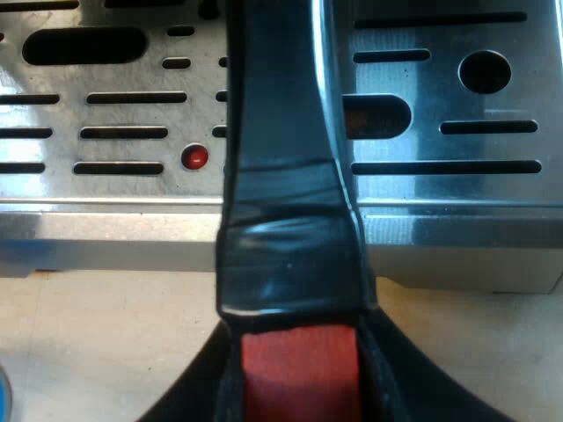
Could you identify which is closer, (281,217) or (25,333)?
(281,217)

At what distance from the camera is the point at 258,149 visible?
0.307 ft

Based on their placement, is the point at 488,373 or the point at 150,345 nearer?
the point at 488,373

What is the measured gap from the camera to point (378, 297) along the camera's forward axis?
24.1 centimetres

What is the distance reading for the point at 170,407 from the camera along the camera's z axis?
74mm

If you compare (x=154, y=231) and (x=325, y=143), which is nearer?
(x=325, y=143)

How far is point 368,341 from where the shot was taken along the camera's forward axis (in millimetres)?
87

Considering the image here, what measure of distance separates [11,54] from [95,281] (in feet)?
0.36

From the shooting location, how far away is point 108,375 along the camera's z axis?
0.806ft

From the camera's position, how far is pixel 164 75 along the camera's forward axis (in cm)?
22.4

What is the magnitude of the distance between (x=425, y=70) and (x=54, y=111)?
0.15 m

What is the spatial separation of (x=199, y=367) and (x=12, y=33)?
0.22 metres

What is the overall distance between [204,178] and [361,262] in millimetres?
129

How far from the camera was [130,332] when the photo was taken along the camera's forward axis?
25.1cm

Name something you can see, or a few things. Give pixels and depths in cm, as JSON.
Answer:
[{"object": "small red float", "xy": [194, 157], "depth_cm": 21.2}]

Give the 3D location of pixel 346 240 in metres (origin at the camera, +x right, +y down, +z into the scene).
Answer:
(0.009, 0.003, 0.089)

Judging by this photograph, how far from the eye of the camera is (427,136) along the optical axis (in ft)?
0.66

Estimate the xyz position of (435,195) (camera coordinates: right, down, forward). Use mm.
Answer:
(53, -9, 193)
